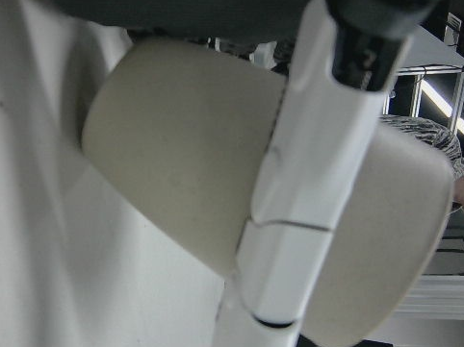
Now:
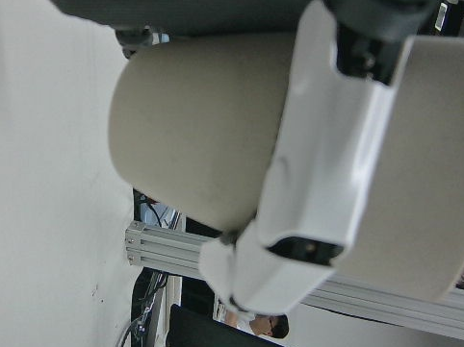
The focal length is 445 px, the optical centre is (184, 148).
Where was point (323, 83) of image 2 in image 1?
moved
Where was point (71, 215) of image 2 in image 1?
[206, 307]
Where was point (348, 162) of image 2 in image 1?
moved
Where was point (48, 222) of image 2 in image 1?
[201, 329]
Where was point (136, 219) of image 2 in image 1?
hidden
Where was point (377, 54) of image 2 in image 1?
on the gripper
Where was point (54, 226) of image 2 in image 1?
[203, 328]
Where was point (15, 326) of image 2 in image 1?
out of view
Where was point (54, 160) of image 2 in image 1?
[198, 269]
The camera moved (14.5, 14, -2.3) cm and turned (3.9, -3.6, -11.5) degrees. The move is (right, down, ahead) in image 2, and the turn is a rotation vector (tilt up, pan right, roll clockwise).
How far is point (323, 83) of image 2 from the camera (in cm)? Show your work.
In image 1: it moved, so can't triangulate
Depth ≈ 7.8 cm
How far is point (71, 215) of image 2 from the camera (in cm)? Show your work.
In image 1: (206, 307)
Lens distortion: small
With the camera's turn undone = (206, 307) rotated by (-3.9, 3.6, 11.5) degrees = (199, 346)
Shift in y = 346 - 215 = 131 px
Pixels from centre = 346 - 148 = 198 px
Depth = (focal length * move down - pixels from centre * move ahead) / shift = (445 * 14 - 198 * (-2.3)) / 131 = (6230 - (-455.4)) / 131 = 6685.4 / 131 = 51.0 cm
